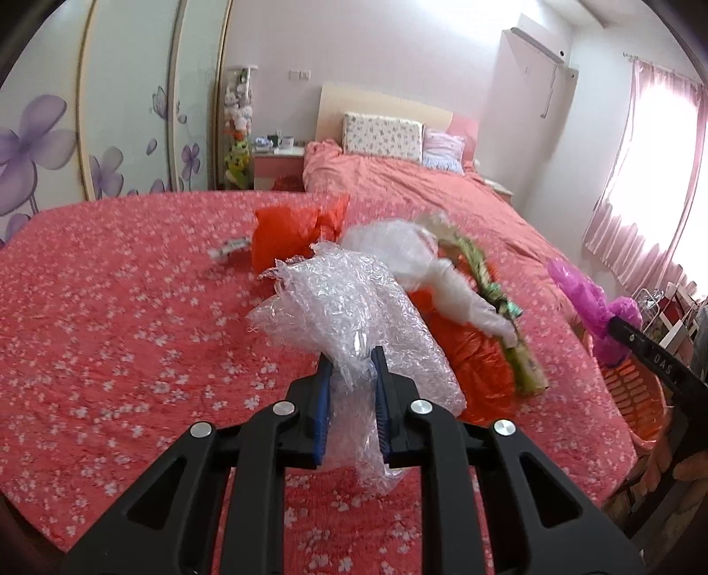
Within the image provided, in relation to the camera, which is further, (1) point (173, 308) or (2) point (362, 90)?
(2) point (362, 90)

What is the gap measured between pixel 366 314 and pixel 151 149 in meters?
1.61

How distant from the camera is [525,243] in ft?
4.02

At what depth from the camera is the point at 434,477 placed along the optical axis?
0.160ft

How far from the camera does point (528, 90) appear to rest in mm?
1876

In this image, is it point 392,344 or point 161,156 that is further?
point 161,156

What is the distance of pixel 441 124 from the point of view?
206.4 centimetres

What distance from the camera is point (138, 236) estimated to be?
30.8cm

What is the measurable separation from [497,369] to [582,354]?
0.761ft

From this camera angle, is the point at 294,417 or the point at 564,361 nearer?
the point at 294,417

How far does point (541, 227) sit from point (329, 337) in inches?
134.27

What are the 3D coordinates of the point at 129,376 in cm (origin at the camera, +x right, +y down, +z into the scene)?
(-18.7, 7.3, 16.1)

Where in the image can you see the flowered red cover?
(111, 310)

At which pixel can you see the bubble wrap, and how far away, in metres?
(354, 323), 0.132 metres

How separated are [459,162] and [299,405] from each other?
260.4 cm

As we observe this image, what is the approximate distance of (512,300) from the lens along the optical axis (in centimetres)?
34.0

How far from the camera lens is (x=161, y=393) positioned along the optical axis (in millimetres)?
161

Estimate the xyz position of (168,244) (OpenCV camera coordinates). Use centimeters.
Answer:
(-25.1, -6.0, 30.6)

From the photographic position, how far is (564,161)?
212.2 centimetres
